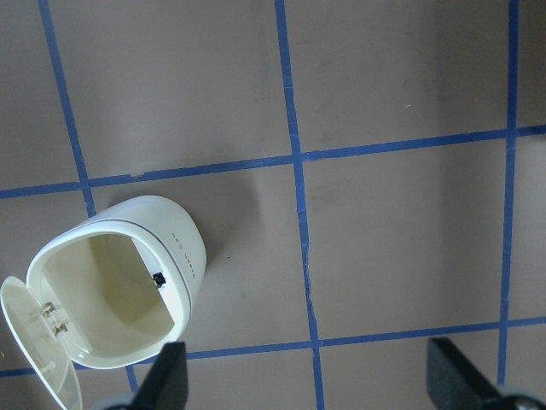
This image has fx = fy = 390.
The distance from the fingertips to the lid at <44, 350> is 26 centimetres.
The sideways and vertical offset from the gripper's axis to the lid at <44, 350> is 20 centimetres to the left and 7 centimetres down.
